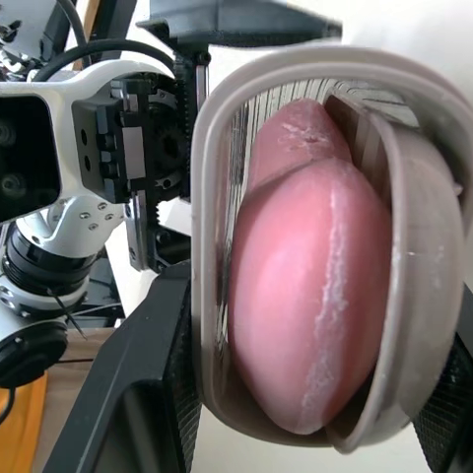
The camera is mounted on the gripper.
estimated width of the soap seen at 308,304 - 0.025m
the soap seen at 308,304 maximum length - 0.057m
